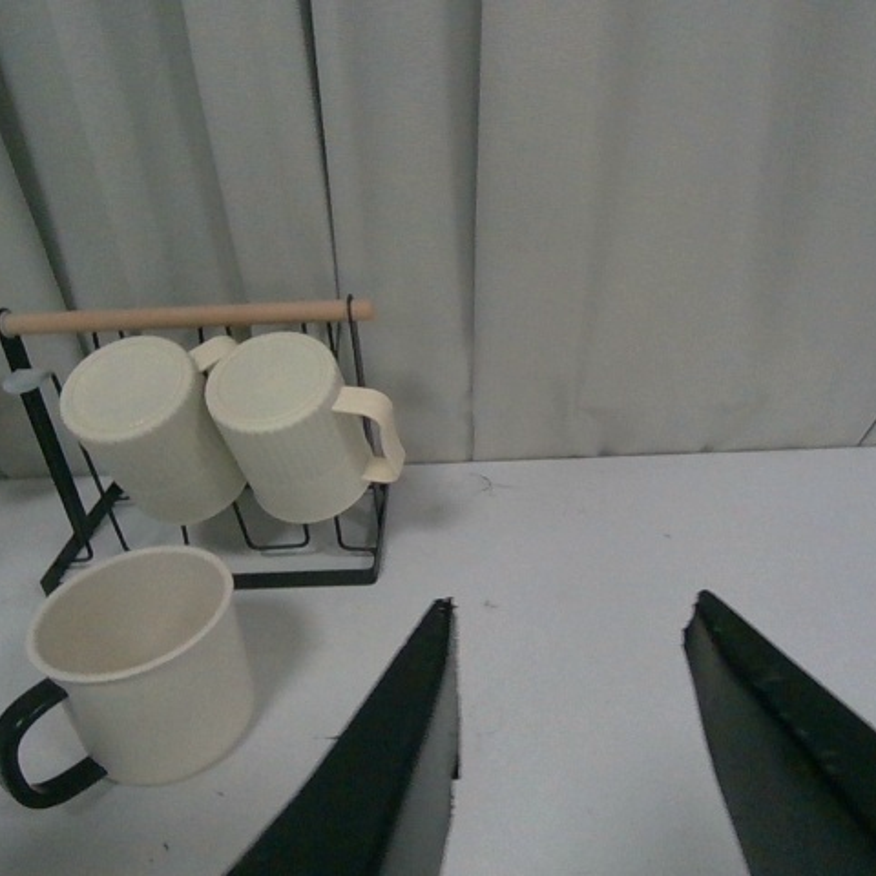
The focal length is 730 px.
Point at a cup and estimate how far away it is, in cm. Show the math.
Location: (137, 643)
Edge pixels: (91, 569), (134, 783)
Span in the image = sqrt((134 - 91)^2 + (783 - 569)^2) = 218 px
Actual span: about 10.9 cm
Depth = focal length * actual span / span in the image = 730 * 10.9 / 218 = 36.5 cm
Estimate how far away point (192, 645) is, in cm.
33.3
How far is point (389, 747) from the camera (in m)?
0.07
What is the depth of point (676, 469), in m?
0.61
